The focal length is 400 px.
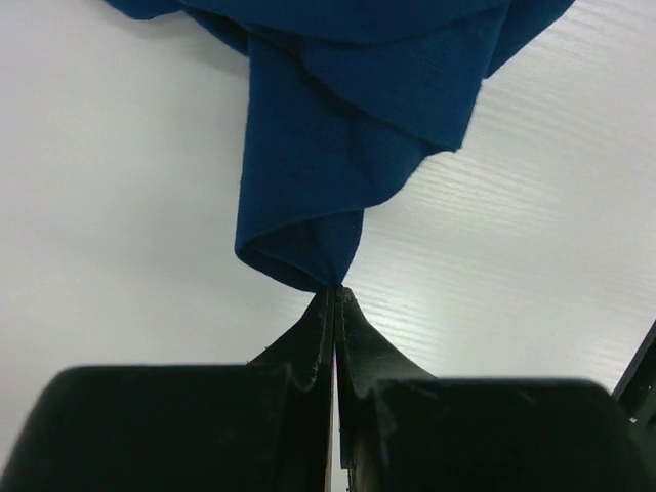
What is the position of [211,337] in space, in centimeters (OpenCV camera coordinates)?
(-7.2, 5.4, 23.5)

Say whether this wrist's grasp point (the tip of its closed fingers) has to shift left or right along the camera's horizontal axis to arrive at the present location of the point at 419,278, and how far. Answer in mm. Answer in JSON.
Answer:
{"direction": "right", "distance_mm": 46}

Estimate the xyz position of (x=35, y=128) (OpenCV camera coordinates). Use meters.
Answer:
(-0.157, -0.062, 0.208)

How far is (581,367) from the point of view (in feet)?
0.74

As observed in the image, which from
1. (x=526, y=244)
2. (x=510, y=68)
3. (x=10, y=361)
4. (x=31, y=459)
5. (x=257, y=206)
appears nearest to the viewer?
(x=31, y=459)

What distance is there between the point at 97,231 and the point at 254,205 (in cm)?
13.1

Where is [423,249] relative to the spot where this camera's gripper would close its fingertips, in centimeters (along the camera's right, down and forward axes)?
(4.7, -1.8, 6.3)

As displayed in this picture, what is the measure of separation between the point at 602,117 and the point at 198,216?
0.21 meters

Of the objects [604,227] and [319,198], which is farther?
[604,227]

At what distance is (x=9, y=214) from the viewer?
0.732ft

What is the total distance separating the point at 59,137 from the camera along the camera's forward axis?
20.8 centimetres

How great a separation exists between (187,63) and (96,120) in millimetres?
57

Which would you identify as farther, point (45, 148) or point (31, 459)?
point (45, 148)

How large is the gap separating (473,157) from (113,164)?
18.6 cm

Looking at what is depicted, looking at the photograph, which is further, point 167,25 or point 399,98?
point 167,25

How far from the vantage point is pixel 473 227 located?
0.679ft

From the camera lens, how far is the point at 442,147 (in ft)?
0.56

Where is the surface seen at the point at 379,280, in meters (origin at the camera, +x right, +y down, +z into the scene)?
(0.025, 0.018, 0.218)

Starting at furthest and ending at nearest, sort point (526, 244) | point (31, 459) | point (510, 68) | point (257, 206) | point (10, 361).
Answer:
1. point (10, 361)
2. point (526, 244)
3. point (510, 68)
4. point (257, 206)
5. point (31, 459)

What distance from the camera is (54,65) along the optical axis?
0.650 ft

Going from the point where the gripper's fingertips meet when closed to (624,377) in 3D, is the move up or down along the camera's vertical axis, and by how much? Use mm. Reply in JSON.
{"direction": "down", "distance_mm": 56}

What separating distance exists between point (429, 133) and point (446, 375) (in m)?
0.14

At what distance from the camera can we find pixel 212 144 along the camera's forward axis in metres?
0.20

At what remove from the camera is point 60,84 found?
201 mm

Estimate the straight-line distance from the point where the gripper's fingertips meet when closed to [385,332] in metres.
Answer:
0.09

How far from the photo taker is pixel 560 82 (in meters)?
0.18
